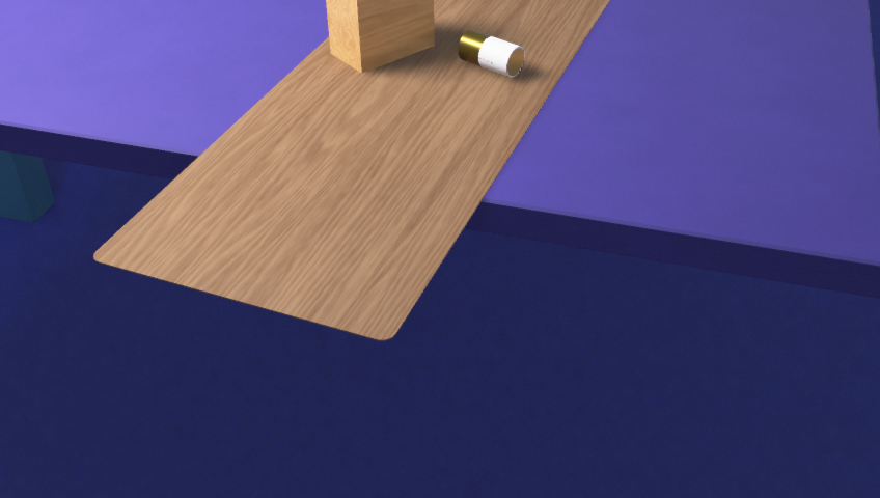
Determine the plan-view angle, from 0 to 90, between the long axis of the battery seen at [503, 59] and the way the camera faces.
51 deg.
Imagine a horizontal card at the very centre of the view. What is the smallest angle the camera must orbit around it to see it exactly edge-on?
38 deg.
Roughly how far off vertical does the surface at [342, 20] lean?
0 deg.
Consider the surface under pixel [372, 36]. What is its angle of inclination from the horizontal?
90 deg.
